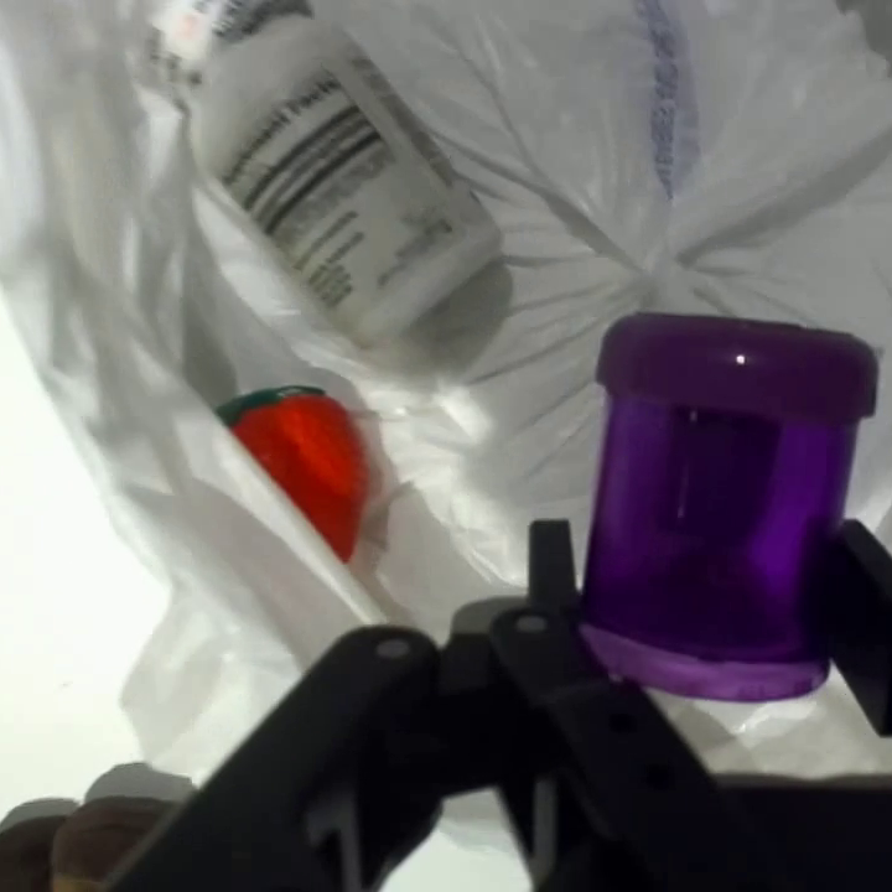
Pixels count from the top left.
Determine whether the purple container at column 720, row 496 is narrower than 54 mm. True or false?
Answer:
True.
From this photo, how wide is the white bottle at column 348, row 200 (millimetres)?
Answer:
43 mm
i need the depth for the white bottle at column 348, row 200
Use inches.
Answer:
8 in.
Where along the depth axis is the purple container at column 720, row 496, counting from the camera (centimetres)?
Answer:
It's 14 cm away.
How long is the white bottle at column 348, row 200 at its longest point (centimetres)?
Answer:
It comes to about 7 cm.
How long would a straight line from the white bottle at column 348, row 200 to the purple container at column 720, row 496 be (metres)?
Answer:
Looks like 0.11 m.
